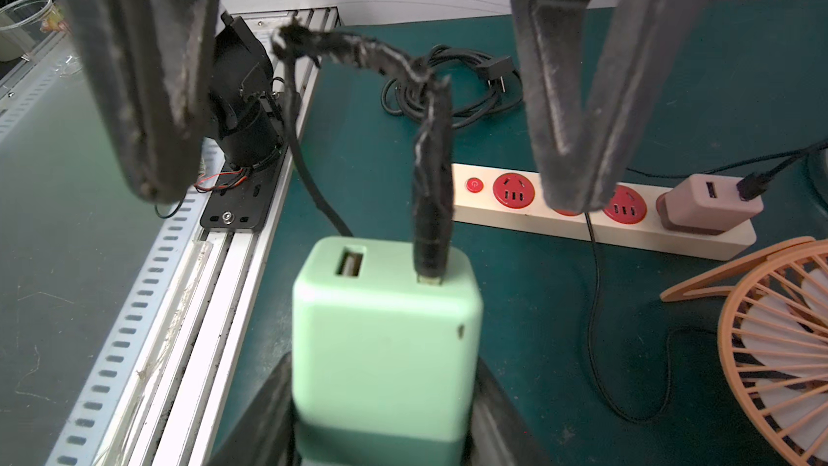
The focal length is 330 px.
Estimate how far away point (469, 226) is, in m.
0.335
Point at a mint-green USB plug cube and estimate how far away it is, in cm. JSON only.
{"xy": [385, 346], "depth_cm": 7.1}
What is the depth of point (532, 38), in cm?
9.6
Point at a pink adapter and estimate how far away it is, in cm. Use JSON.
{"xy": [706, 204], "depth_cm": 24.4}
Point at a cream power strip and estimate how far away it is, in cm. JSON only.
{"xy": [605, 225], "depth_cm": 29.0}
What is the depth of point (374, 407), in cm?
7.5
